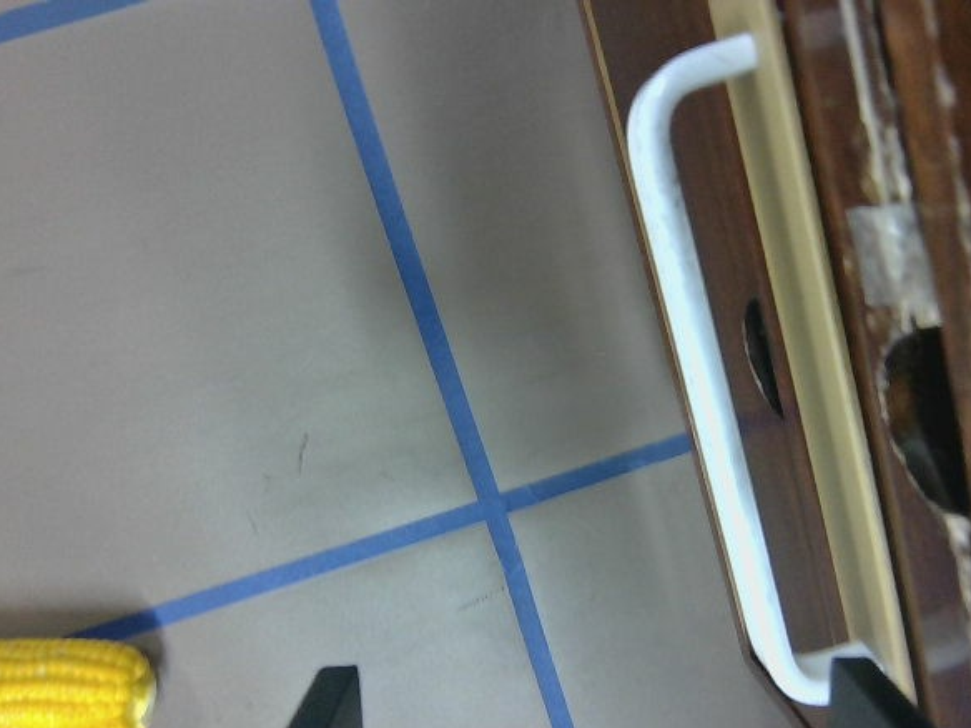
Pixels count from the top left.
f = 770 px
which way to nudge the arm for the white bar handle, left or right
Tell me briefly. Going by the photo, right.
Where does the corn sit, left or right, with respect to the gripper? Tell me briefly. Left, that's it.
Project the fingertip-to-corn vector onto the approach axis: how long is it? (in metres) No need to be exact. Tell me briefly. Approximately 0.13 m.
